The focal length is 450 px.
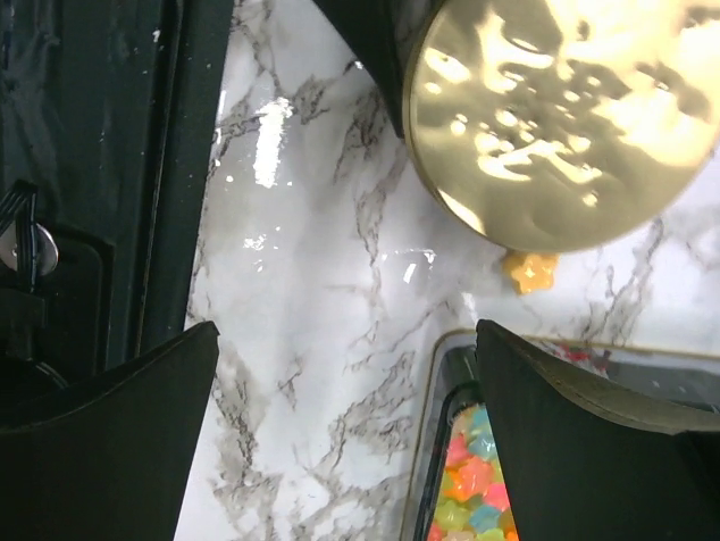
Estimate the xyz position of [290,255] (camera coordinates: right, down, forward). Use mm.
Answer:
(-33, -7, 209)

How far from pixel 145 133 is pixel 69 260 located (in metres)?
0.07

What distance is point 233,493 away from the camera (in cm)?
27.2

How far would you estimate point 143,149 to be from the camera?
196mm

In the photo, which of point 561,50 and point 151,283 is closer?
point 561,50

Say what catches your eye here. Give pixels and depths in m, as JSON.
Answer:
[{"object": "candies", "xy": [468, 498], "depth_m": 0.247}]

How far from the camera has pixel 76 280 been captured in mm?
217

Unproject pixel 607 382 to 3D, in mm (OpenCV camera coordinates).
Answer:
(51, 23, 92)

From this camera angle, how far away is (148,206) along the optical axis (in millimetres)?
207

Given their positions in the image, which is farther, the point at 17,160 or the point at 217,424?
the point at 217,424

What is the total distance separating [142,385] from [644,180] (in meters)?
0.14

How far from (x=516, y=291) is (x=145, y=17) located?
195 millimetres

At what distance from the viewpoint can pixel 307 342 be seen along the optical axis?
0.23 m

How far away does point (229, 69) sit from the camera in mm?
180

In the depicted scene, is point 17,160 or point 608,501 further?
point 17,160

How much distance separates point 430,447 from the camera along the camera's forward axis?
0.20m

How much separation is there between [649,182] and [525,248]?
3.6cm

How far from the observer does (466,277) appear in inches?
8.16
